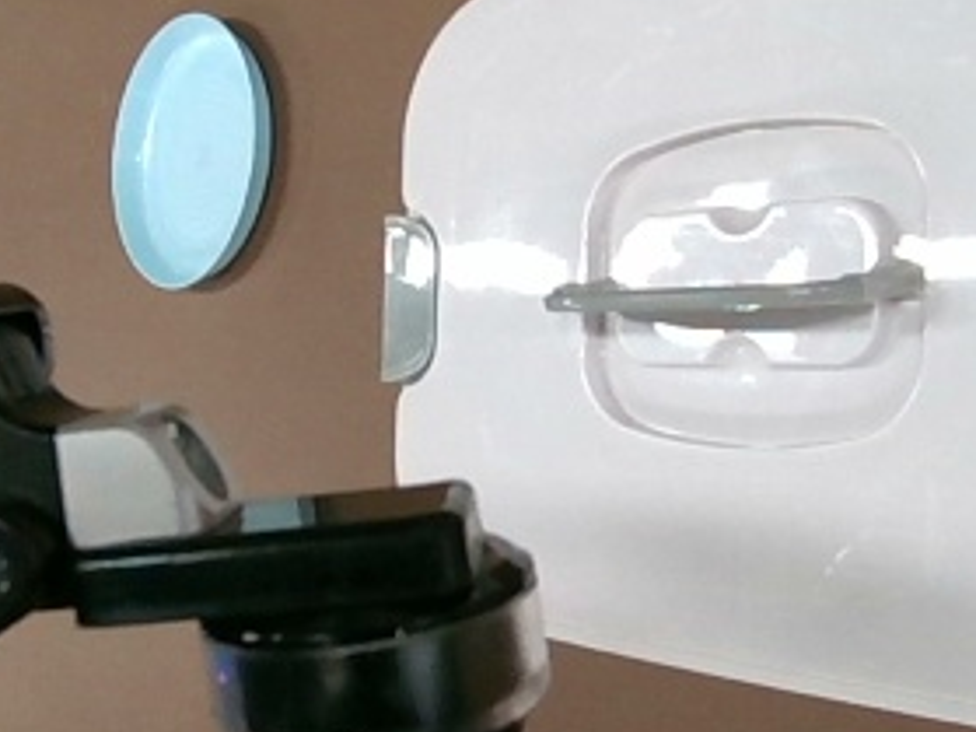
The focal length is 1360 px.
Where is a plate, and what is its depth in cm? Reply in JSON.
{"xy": [197, 103], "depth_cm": 91.0}
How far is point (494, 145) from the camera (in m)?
0.49
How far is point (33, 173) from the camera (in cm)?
110.3
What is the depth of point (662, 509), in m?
0.43
